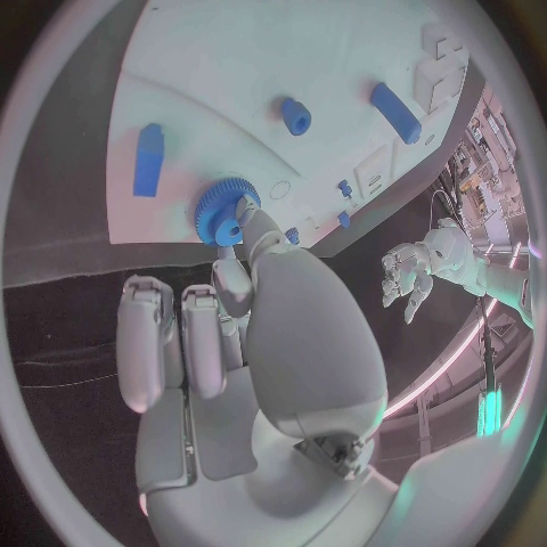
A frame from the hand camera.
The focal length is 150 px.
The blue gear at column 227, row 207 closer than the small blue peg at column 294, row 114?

Nope.

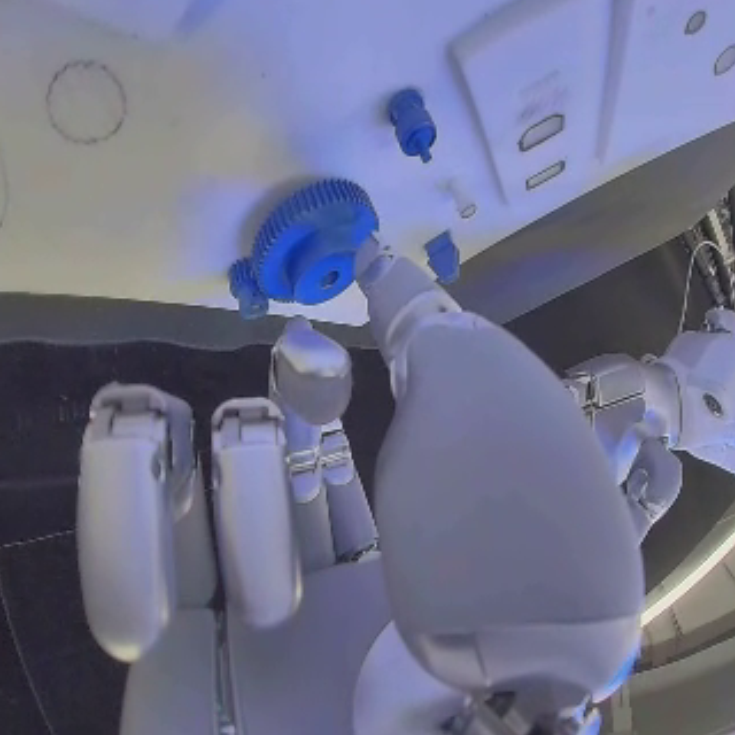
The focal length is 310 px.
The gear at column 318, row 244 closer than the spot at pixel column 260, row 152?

Nope.

